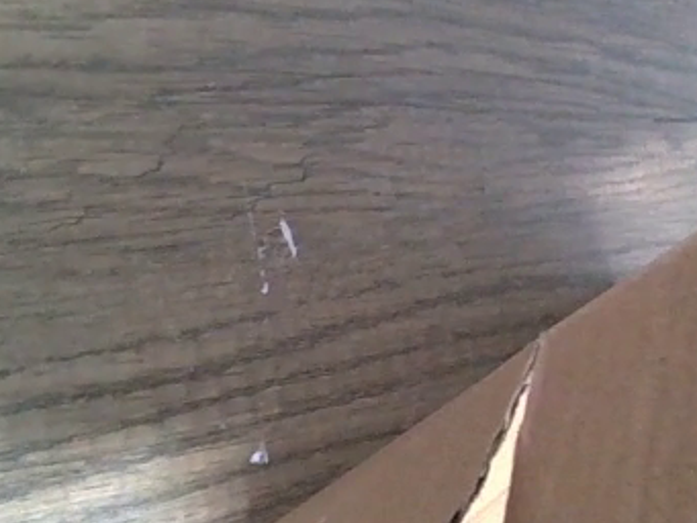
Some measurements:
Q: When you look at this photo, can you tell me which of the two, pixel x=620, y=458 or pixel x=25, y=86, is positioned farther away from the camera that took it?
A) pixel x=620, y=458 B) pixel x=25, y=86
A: B)
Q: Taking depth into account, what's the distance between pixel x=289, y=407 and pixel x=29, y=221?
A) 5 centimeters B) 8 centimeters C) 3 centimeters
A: B)
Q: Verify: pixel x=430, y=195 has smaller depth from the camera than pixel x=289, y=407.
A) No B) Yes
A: A)
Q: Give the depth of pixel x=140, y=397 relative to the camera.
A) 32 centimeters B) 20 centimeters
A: B)
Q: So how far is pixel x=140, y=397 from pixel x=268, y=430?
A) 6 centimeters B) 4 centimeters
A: B)
